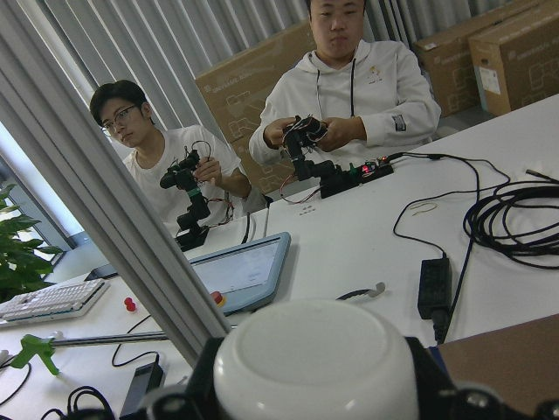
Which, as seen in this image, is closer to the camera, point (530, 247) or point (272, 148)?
point (530, 247)

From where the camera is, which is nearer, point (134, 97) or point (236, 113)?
point (134, 97)

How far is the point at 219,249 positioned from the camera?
108.7 cm

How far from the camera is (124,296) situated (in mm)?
1093

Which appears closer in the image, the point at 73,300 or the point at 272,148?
the point at 73,300

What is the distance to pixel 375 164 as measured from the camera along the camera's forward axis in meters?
1.076

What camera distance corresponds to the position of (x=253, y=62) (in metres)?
2.711

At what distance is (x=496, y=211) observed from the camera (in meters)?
0.745

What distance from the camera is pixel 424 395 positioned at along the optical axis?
0.124 m

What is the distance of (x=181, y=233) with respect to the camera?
1.178 m

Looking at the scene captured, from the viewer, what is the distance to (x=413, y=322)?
2.076 ft

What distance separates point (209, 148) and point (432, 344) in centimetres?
113.6

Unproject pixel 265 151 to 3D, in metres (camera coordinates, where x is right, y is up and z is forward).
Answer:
(-0.056, 0.214, 1.490)

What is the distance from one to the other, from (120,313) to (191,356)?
24.68 inches

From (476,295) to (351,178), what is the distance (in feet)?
1.667

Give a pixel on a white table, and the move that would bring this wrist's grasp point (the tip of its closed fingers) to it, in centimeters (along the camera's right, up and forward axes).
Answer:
[367,255], offset (16.1, -3.2, 65.5)

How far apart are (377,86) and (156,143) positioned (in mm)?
812

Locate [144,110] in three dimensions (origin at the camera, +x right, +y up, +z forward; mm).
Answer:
(-493, 358, 1465)
